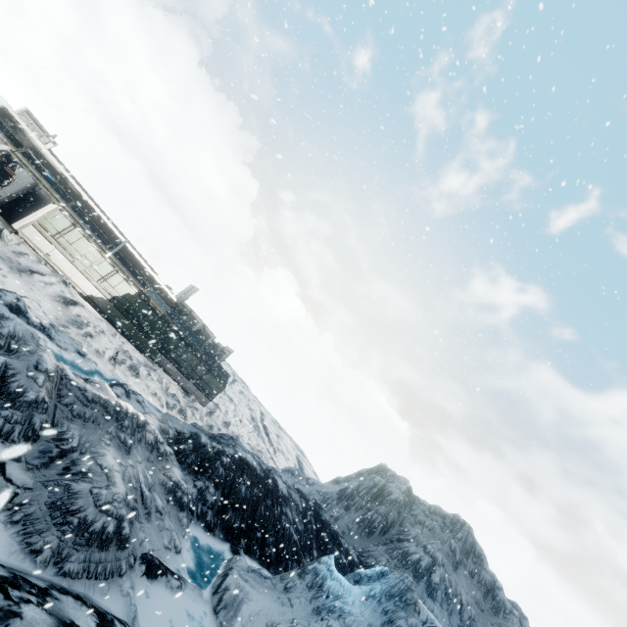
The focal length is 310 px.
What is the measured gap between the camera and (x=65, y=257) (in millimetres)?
20516

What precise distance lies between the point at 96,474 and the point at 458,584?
32619mm

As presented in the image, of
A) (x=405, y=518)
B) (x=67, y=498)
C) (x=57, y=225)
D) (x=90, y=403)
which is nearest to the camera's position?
(x=67, y=498)

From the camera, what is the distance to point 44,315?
1550 centimetres

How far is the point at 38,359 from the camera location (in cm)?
863

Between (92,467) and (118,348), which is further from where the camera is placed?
(118,348)

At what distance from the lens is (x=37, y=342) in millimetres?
9016

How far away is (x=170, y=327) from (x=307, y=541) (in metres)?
18.1

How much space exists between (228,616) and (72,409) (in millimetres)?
7594

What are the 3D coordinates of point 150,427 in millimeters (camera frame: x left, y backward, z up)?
(6345, -12195, -4440)

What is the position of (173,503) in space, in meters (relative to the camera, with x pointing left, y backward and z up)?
(5.08, -11.41, -6.90)

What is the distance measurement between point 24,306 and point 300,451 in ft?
206

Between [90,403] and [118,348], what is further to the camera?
[118,348]

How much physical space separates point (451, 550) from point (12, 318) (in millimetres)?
36382

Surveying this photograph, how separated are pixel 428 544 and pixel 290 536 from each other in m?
14.3

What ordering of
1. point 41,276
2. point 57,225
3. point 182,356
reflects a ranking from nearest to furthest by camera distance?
point 41,276 → point 57,225 → point 182,356

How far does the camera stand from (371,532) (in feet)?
94.6

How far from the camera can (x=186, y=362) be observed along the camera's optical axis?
26281mm

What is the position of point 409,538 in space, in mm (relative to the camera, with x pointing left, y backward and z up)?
(-8859, -28781, -20642)

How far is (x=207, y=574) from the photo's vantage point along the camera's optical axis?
11.0 meters

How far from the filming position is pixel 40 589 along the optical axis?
15.3ft

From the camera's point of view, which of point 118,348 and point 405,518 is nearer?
point 118,348

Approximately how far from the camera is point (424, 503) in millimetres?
33438
